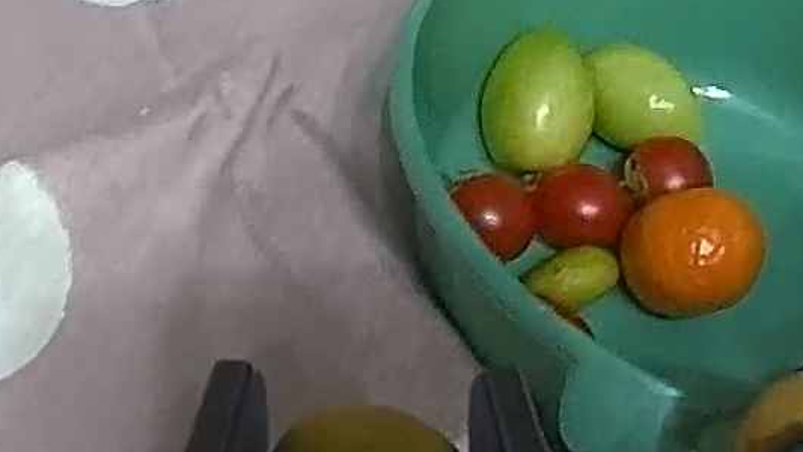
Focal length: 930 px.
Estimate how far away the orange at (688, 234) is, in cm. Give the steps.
Actual span ≈ 3.7 cm
Edges: (680, 192), (705, 312)
Span in pixels = √((705 − 680)² + (312 − 192)²) = 123 px
Distance from the camera = focal length × actual span / span in pixels = 930 × 3.7 / 123 = 28.0 cm
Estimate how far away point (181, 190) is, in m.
0.29
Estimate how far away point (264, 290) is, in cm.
26.1
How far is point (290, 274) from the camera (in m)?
0.26
